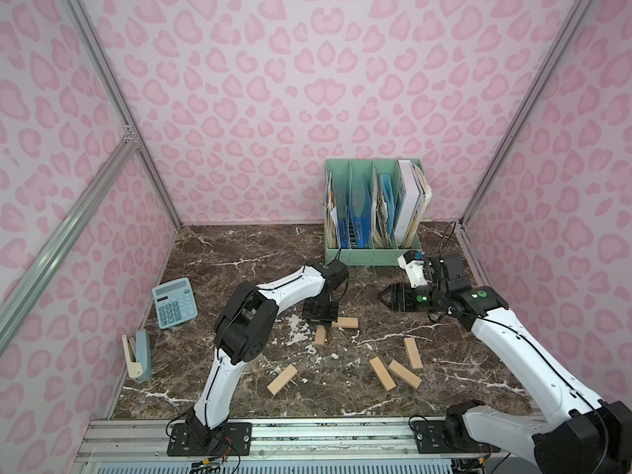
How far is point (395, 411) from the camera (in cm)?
79.1
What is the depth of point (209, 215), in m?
1.25
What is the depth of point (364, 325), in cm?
95.0
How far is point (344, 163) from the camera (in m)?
1.04
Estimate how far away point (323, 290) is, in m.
0.71
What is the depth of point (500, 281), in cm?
106.8
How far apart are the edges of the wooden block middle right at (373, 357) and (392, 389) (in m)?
0.09
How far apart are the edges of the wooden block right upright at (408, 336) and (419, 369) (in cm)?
9.3
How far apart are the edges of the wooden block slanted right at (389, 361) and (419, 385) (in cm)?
9.6
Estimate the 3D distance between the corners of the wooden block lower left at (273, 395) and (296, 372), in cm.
8.6
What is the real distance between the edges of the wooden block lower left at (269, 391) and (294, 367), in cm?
9.1
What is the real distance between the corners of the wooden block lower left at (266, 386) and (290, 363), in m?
0.09
